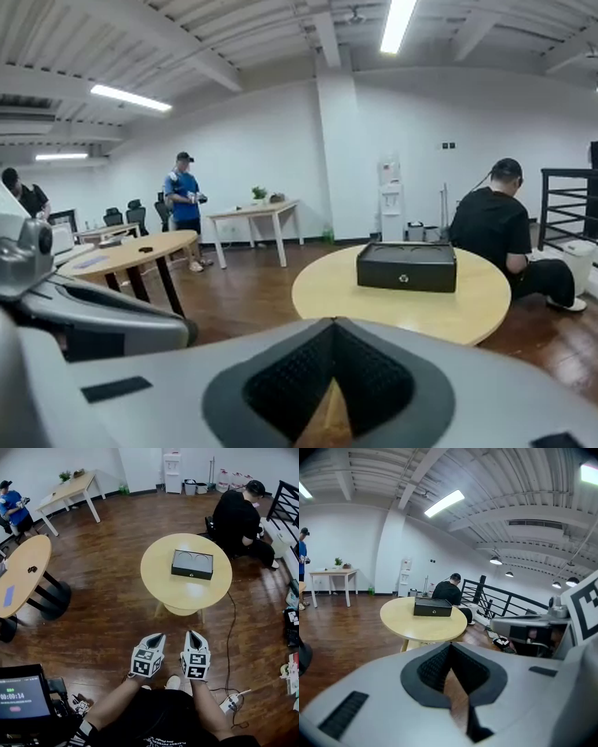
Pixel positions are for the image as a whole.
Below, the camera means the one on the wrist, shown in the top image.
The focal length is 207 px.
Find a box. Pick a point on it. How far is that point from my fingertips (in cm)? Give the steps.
Where the fingertips would meet: at (318, 316), depth ≈ 10.7 cm
Box: at (407, 268), depth ≈ 47.1 cm
Forward = object depth - fingertip depth = 47.1 - 10.7 = 36.4 cm
Right of the fingertips ≈ 18.9 cm
Down from the fingertips ≈ 6.4 cm
Straight-line distance = √(forward² + right² + down²) = √(36.4² + 18.9² + 6.4²) = 41.5 cm
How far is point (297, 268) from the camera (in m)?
2.456
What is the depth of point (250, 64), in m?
2.731
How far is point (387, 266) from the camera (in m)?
0.492
